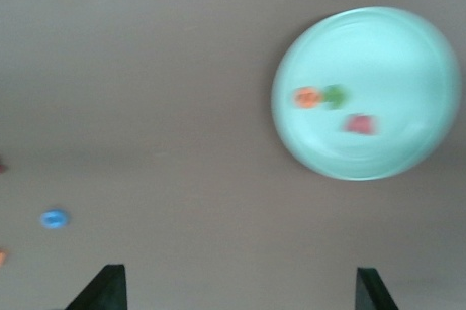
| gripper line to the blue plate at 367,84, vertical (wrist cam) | Up: 8.3 cm. |
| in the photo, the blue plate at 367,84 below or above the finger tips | Above. |
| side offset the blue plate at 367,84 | Right: 12.6 cm. |
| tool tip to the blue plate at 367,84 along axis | 30.2 cm. |
